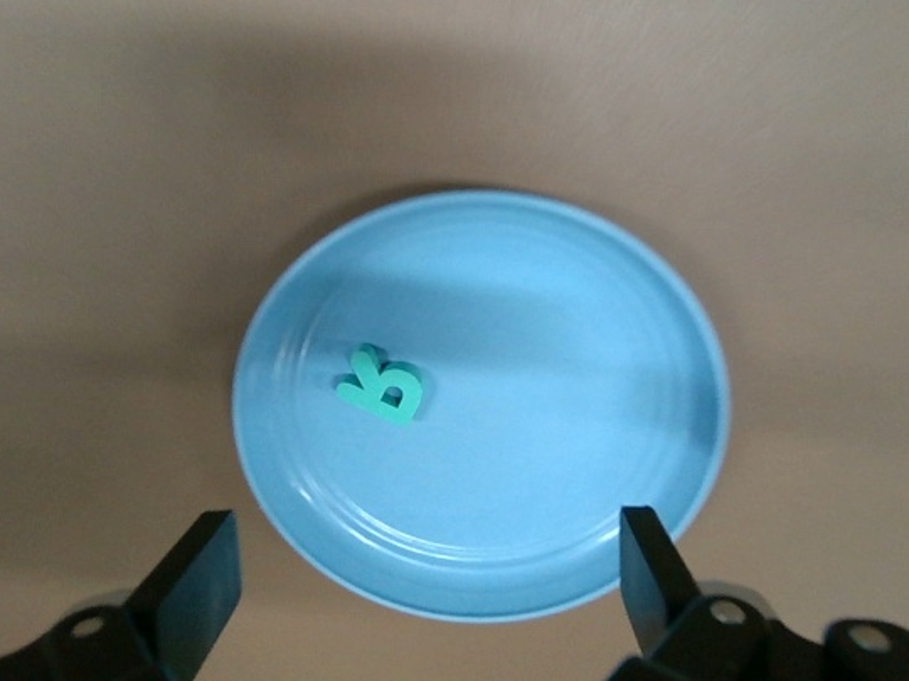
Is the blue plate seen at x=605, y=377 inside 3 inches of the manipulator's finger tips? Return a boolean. False
